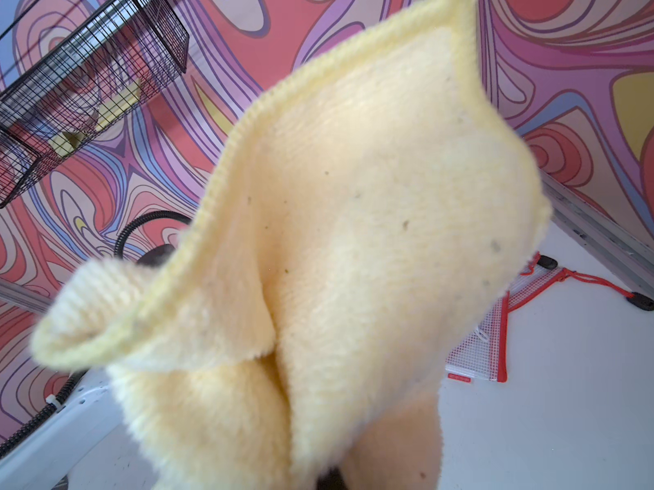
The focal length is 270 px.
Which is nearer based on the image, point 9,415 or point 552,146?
point 552,146

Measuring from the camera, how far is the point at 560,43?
1.207ft

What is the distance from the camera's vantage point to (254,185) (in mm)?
75

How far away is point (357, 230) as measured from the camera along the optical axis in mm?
73

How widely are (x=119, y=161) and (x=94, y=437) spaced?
498mm

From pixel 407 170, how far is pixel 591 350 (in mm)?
417

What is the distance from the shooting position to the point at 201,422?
0.202 ft

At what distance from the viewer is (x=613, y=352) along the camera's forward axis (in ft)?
1.14

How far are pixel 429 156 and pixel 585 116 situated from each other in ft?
1.45

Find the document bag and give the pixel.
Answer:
(481, 334)

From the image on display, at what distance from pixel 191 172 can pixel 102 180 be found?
192 mm

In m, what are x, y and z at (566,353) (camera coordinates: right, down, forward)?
(0.280, 0.120, 0.358)

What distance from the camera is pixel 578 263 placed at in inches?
16.25

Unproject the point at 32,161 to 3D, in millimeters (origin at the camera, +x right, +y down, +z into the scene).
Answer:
(-568, -152, 469)

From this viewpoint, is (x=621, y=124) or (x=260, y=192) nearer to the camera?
(x=260, y=192)

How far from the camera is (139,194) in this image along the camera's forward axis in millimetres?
603

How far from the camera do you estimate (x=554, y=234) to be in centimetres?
44.7

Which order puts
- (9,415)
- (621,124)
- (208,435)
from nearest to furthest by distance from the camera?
(208,435)
(621,124)
(9,415)
